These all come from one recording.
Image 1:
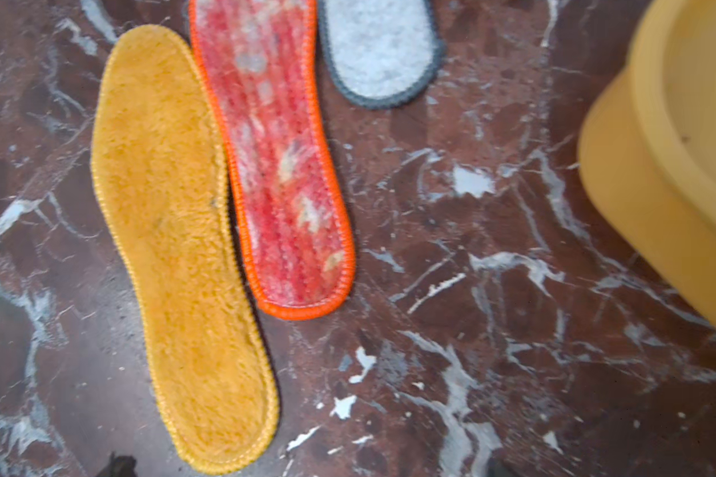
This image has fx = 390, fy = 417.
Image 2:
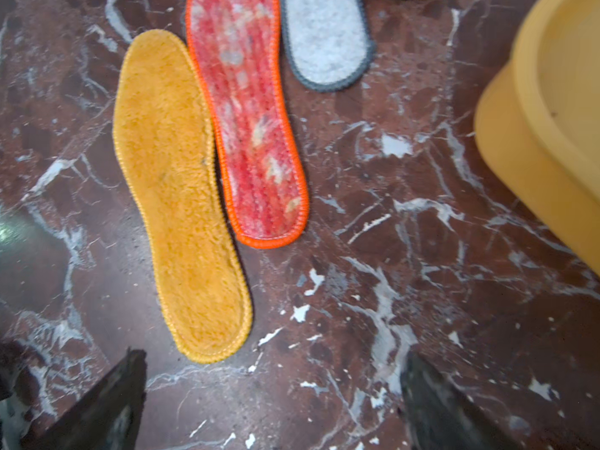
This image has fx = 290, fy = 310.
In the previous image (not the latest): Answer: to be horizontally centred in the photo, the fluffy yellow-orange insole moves right.
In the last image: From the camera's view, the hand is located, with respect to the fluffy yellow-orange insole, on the right.
